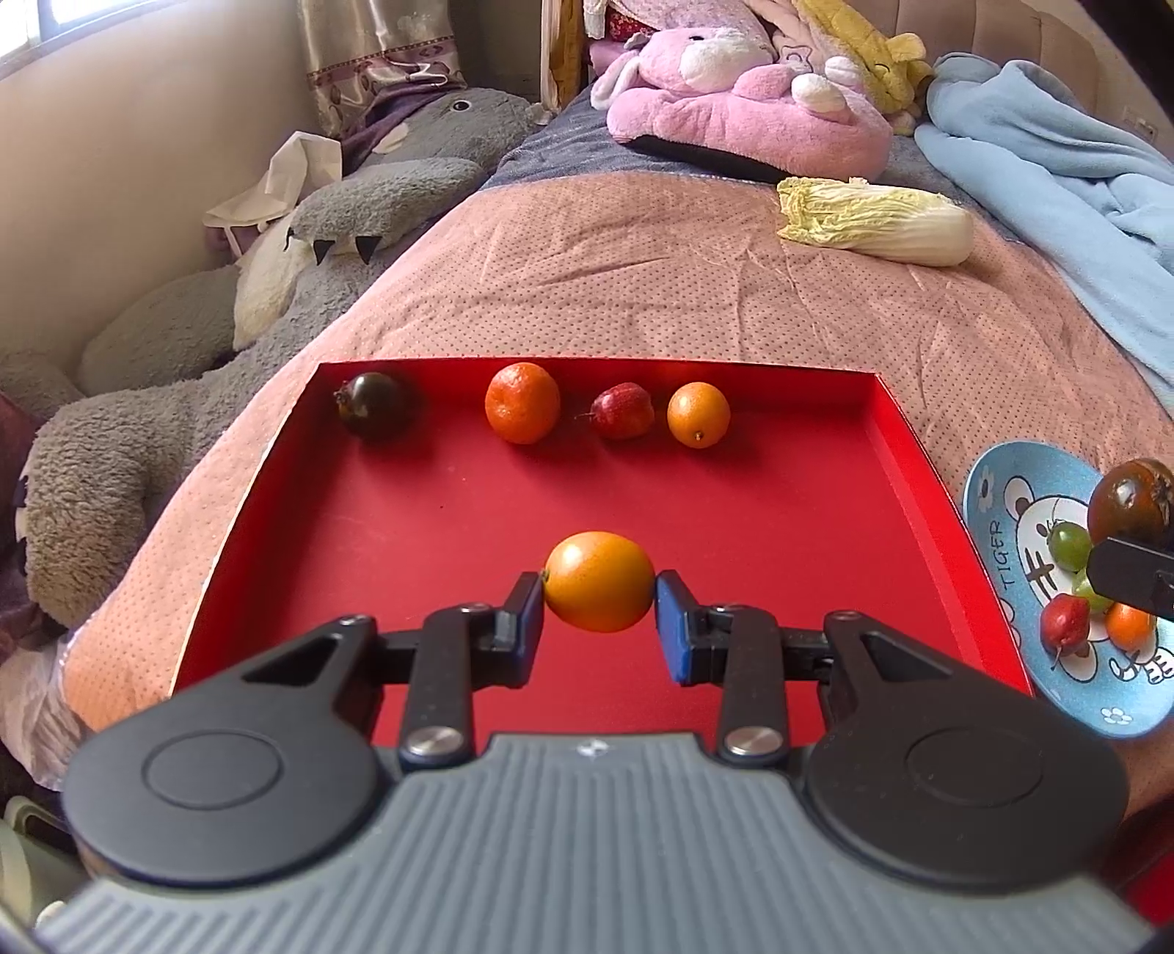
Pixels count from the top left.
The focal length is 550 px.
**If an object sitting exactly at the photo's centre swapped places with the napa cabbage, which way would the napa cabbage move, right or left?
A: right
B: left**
B

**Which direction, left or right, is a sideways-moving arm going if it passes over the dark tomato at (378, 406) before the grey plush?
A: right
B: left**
B

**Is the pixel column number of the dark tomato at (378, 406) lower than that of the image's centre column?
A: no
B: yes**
B

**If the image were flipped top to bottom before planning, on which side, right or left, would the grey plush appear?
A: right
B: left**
B

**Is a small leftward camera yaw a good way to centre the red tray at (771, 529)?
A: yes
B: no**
B

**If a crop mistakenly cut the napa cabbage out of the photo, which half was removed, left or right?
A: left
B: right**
B

